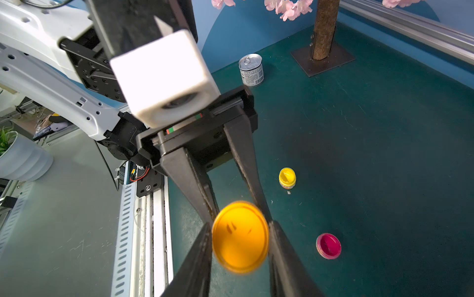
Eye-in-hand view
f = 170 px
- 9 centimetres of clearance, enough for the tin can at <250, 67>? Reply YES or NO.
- YES
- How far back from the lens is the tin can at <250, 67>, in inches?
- About 20.1 inches from the camera.
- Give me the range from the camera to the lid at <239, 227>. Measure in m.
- 0.094 metres or so.
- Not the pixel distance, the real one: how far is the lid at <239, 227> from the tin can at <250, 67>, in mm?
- They're about 486 millimetres apart.
